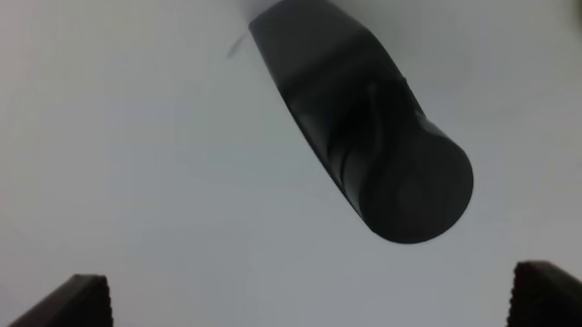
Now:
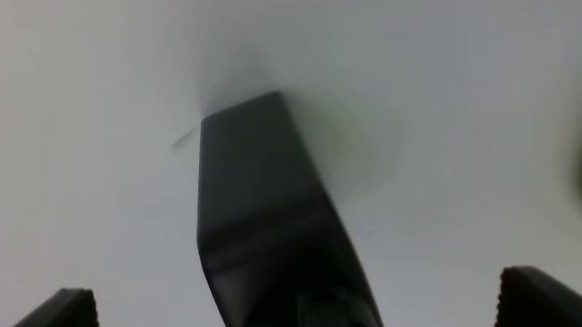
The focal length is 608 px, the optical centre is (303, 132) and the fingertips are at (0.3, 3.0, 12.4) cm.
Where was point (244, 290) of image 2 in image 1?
[323, 121]
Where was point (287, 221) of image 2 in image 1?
[346, 65]
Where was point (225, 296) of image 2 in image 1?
[310, 129]
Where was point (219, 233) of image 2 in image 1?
[295, 82]
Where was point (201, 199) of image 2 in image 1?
[272, 70]
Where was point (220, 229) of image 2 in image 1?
[295, 79]
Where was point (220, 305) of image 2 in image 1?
[308, 137]
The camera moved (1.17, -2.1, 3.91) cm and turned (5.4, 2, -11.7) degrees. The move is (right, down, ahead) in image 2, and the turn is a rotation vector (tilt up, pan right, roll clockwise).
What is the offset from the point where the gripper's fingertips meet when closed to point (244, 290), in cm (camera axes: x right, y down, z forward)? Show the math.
Same point in image 1: (323, 121)
Lens distortion: small
Corrected for the turn = (323, 121) rotated by (-5.4, -2, 11.7) degrees = (298, 180)
Disparity in y = 180 - 290 = -110 px
Pixels from centre = 180 - 132 = 48 px
Depth = (focal length × move down - pixels from centre × move ahead) / disparity = (608 × (-2.1) - 48 × 3.91) / (-110) = (-1276.8 - 187.68) / (-110) = -1464.48 / (-110) = 13.3 cm
Right of the camera = (x - centre x) × depth / focal length = (244 - 303) × 13.3 / 608 = -1.3 cm
Down from the camera = (y - centre y) × depth / focal length = (290 - 132) × 13.3 / 608 = 3.5 cm
Offset = (right, down, depth) - fingertips = (-1.3, 3.5, 13.3) - (0.3, 3.0, 12.4) = (-1.6, 0.5, 0.9) cm
Between the fingers? maybe
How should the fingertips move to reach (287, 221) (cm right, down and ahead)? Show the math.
Same point in image 1: (346, 65)
Lens distortion: small
Corrected for the turn = (346, 65) rotated by (-5.4, -2, 11.7) degrees = (331, 130)
Disparity in y = 130 - 221 = -91 px
Pixels from centre = 130 - 132 = -2 px
Depth = (focal length × move down - pixels from centre × move ahead) / disparity = (608 × (-2.1) - (-2) × 3.91) / (-91) = (-1276.8 - (-7.82)) / (-91) = -1268.98 / (-91) = 13.9 cm
Right of the camera = (x - centre x) × depth / focal length = (287 - 303) × 13.9 / 608 = -0.4 cm
Down from the camera = (y - centre y) × depth / focal length = (221 - 132) × 13.9 / 608 = 2.0 cm
Offset = (right, down, depth) - fingertips = (-0.4, 2.0, 13.9) - (0.3, 3.0, 12.4) = (-0.7, -1.0, 1.5) cm
Between the fingers? no
